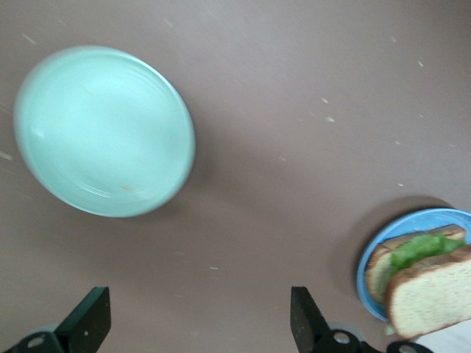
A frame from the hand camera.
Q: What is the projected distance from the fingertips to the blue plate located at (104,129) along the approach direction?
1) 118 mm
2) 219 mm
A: 2
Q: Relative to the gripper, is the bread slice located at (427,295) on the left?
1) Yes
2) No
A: 2
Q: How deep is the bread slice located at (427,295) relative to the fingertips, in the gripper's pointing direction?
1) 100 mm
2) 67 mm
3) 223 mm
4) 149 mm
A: 3
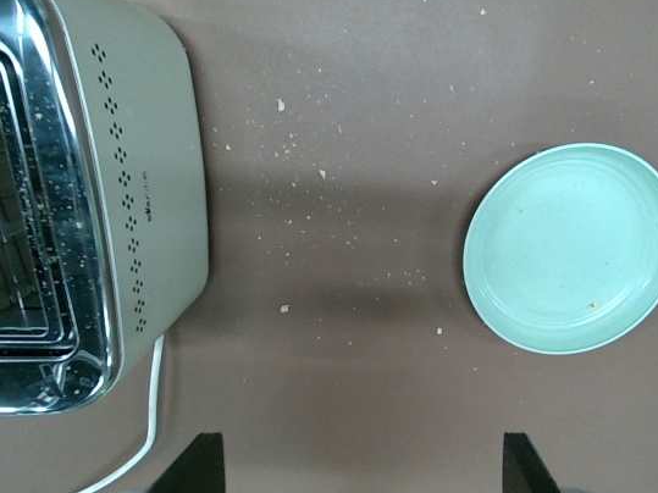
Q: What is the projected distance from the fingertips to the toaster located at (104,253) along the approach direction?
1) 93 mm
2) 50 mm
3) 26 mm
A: 1
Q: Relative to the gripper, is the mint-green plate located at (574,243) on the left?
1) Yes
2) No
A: 2
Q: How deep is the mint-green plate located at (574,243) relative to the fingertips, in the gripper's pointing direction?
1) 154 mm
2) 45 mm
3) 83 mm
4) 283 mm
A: 4
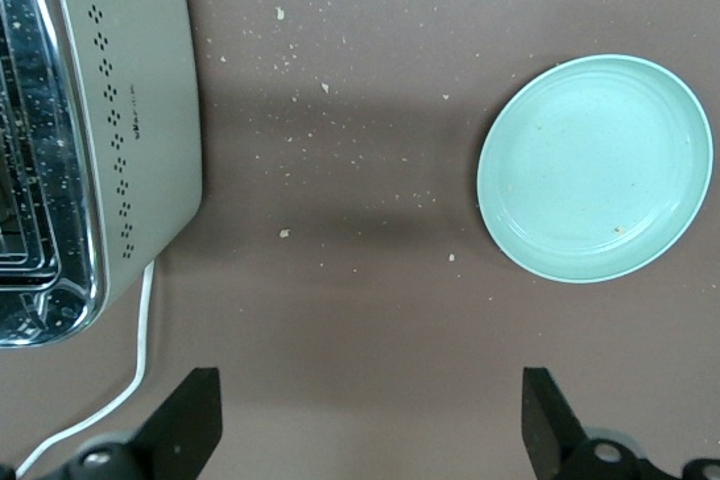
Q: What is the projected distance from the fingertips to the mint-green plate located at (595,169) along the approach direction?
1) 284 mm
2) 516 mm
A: 1
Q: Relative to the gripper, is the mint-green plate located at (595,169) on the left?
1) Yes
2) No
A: 2
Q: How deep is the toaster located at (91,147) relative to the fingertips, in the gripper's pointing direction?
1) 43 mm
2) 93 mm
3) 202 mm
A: 2
